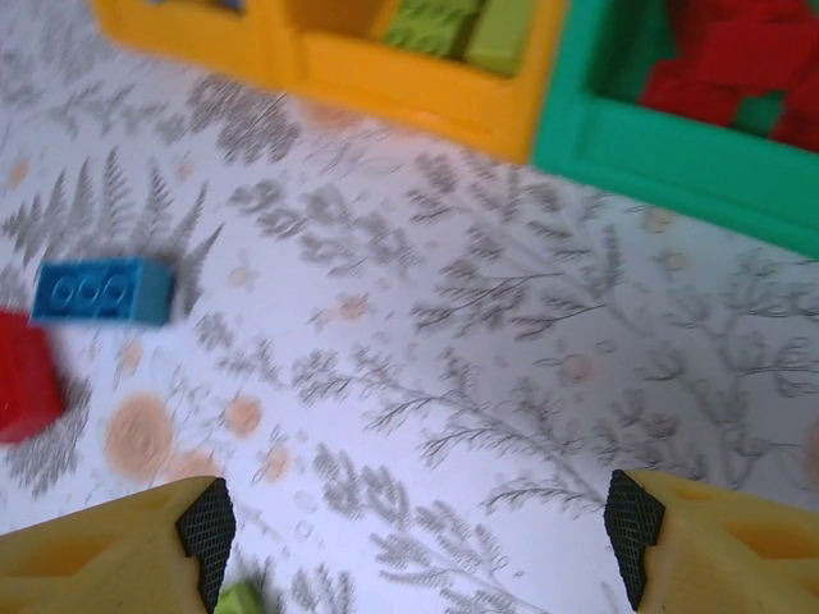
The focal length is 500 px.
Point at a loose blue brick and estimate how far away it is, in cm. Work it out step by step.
Location: (103, 292)
Endpoints: (36, 287), (172, 292)
Size in the image = √((172 − 36)² + (292 − 287)²) = 136 px
Real size ≈ 6.9 cm
Distance = focal length × real size ÷ size in the image = 500 × 6.9 ÷ 136 = 25.4 cm
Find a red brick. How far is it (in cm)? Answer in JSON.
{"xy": [23, 377], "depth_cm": 24.2}
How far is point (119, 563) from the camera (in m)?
0.061
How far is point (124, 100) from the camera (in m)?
0.291
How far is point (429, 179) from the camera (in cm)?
22.5
